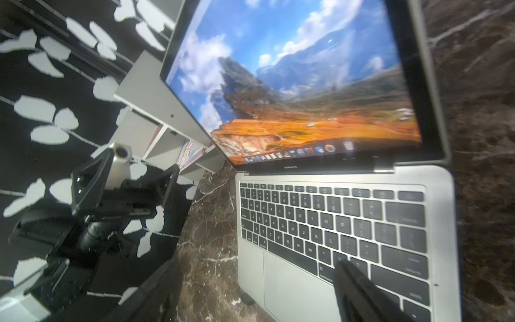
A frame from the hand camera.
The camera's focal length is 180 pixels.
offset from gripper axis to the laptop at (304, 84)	Right by 4.1 cm; up by 7.7 cm.
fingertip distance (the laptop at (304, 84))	13.7 cm.
